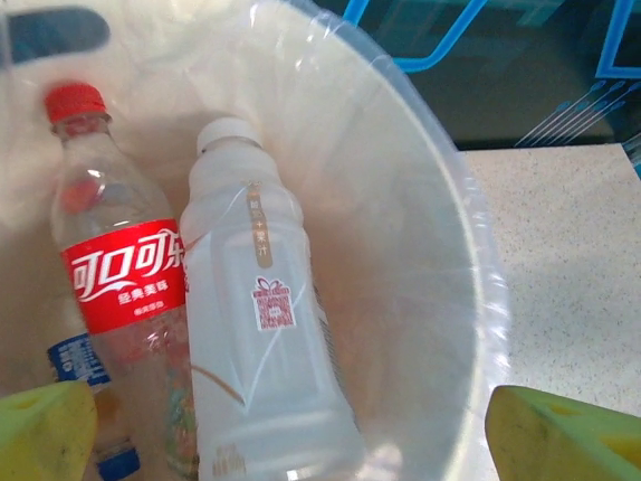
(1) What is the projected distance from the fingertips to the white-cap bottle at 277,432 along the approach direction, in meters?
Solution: 0.044 m along the approach axis.
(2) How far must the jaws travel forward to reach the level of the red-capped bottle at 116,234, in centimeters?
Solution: Still 12.1 cm.
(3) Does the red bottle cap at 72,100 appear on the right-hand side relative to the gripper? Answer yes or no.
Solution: No
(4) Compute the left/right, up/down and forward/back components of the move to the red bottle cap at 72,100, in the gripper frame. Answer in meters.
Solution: You'd move 0.117 m to the left, 0.038 m up and 0.170 m forward.
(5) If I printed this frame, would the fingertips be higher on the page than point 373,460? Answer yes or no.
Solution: Yes.
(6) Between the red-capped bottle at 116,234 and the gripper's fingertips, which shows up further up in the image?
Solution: In the image, the red-capped bottle at 116,234 appears further up.
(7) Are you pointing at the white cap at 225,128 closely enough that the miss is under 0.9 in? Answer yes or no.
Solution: No
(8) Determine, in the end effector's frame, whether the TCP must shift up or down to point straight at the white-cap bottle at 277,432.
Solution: You'd move down.
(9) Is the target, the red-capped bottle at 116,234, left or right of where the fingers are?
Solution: Pretty sure it's left.
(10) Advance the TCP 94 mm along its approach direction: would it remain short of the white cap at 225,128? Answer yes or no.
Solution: Yes
